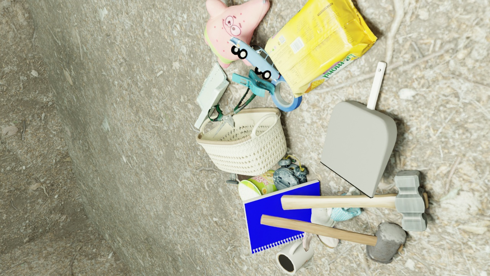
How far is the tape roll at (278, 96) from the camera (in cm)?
88.8
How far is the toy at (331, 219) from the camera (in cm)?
88.9
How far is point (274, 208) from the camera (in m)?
0.93
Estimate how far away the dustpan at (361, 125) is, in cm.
72.9
